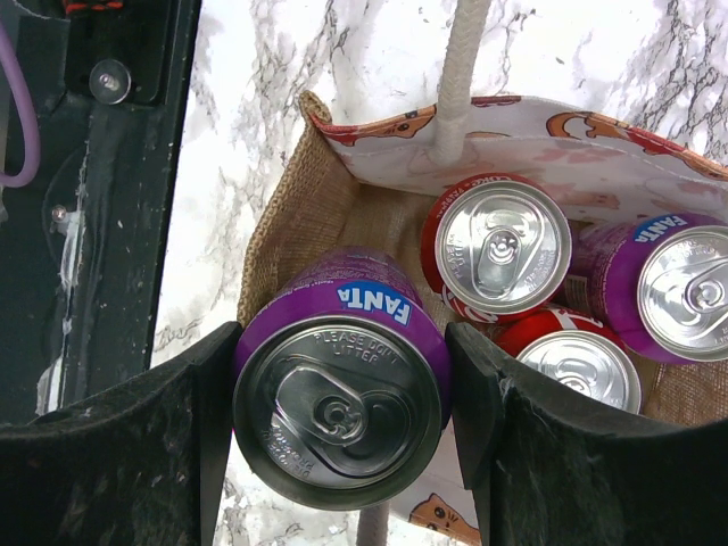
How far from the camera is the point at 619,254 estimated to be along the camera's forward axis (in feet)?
0.601

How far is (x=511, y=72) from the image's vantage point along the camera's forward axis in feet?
0.936

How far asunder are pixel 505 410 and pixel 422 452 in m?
0.037

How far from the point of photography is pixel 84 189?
0.315m

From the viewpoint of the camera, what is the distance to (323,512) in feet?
1.031

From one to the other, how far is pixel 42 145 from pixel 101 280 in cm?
10.5

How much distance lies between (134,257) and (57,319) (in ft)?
0.247

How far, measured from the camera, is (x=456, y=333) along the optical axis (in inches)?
5.09

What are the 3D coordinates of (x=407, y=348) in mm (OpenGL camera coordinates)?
(10, -18, -112)

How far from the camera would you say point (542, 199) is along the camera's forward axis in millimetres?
177

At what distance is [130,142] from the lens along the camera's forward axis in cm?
31.3

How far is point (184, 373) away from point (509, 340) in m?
0.134

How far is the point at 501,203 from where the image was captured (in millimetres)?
178

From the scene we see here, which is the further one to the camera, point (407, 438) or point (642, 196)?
point (642, 196)

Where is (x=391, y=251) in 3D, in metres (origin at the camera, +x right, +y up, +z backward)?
(0.017, 0.015, -0.294)

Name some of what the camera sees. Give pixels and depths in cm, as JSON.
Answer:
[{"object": "purple Fanta can", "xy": [339, 404], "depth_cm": 11.4}]

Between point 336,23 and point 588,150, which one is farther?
point 336,23

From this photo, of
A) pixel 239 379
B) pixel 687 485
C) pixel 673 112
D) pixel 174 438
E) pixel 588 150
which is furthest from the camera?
pixel 673 112
